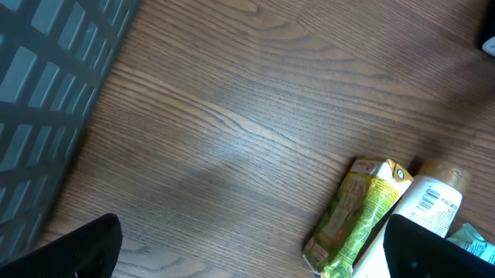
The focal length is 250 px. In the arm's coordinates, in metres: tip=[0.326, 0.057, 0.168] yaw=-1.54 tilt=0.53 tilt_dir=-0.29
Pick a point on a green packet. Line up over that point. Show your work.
Green packet: at (375, 184)
Going straight down, the gripper lands at: (217, 177)
Gap right in the picture ≈ 0.149 m
Gap up in the picture ≈ -0.003 m
Picture right, in the arm's axes = (cos(yaw), sin(yaw)) = (cos(-1.54), sin(-1.54)) = (0.031, -1.000)
Picture up, in the arm's axes = (-sin(yaw), cos(yaw)) = (1.000, 0.031)
Move = gap right × picture right + gap up × picture up = 0.149 × (0.031, -1.000) + (-0.003) × (1.000, 0.031) = (0.002, -0.149) m
Goal = tip + move = (0.326, 0.057) + (0.002, -0.149) = (0.328, -0.092) m
Distance to move = √(0.002² + (-0.149)²) = 0.149 m
Already lined up (within 0.02 m)? 0.149 ≥ 0.02, so no
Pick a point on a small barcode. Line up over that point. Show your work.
Small barcode: at (430, 197)
Going straight down, the gripper lands at: (217, 177)
Gap right in the picture ≈ 0.226 m
Gap up in the picture ≈ -0.019 m
Picture right, in the arm's axes = (cos(yaw), sin(yaw)) = (cos(-1.54), sin(-1.54)) = (0.031, -1.000)
Picture up, in the arm's axes = (-sin(yaw), cos(yaw)) = (1.000, 0.031)
Move = gap right × picture right + gap up × picture up = 0.226 × (0.031, -1.000) + (-0.019) × (1.000, 0.031) = (-0.012, -0.227) m
Goal = tip + move = (0.326, 0.057) + (-0.012, -0.227) = (0.314, -0.170) m
Distance to move = √((-0.012)² + (-0.227)²) = 0.227 m
Already lined up (within 0.02 m)? 0.227 ≥ 0.02, so no
